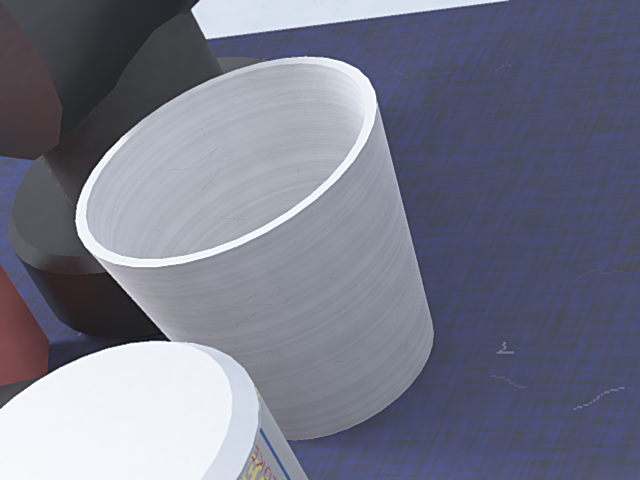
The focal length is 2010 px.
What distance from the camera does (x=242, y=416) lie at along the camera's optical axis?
1.309 feet

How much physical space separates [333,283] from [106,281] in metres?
0.113

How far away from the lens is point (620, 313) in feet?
1.807

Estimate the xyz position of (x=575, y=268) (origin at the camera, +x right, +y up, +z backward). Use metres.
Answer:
(0.073, -0.008, -0.574)

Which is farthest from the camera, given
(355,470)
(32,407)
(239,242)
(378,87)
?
(378,87)

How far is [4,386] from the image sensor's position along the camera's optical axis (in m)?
0.576

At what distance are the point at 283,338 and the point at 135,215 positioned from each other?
0.221 feet

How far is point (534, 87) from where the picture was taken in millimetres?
657

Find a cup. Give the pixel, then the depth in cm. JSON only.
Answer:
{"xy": [292, 278], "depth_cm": 51.8}

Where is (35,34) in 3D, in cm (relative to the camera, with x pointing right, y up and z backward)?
(-7.9, 5.7, -55.9)

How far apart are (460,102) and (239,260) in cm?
17.9

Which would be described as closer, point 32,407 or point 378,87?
point 32,407

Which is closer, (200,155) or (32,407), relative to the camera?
(32,407)

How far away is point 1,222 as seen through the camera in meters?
0.729

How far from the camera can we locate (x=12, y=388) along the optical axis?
0.573 meters

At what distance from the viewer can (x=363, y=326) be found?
1.771ft

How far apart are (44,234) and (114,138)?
47 millimetres

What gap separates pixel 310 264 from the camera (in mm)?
518
